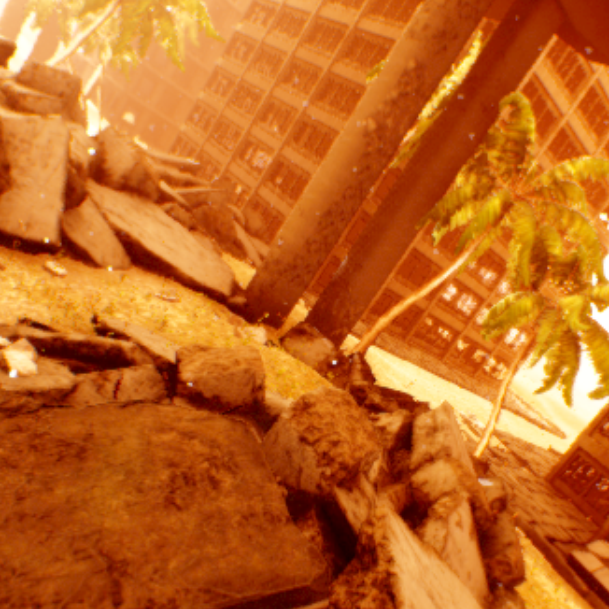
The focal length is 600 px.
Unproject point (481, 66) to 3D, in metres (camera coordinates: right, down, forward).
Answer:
(5.83, -7.54, 20.30)

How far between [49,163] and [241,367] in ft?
27.2

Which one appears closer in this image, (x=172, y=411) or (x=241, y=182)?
(x=172, y=411)

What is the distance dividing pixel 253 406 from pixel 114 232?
9523mm

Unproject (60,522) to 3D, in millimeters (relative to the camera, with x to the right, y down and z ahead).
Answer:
(-1769, 1615, 4333)

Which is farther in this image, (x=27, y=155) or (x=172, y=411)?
(x=27, y=155)

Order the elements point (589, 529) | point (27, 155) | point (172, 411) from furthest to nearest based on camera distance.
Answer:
point (589, 529)
point (27, 155)
point (172, 411)

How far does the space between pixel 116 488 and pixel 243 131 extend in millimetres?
43586

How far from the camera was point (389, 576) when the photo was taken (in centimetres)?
524

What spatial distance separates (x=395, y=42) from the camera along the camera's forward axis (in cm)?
3760

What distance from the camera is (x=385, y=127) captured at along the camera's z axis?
18924 millimetres

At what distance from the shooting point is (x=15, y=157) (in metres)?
14.1

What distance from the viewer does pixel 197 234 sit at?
2216 cm

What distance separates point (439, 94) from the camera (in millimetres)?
24911

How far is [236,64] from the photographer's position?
50.9 meters

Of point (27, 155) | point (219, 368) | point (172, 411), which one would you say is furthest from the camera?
point (27, 155)

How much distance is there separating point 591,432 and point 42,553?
97.3 ft

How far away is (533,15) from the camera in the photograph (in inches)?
777

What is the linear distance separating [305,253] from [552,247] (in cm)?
799

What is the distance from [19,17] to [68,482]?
191 feet

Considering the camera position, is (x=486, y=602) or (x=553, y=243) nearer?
(x=486, y=602)

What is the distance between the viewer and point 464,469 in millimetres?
10860

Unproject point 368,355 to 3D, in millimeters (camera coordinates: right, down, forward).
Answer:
(2970, 2444, 26543)
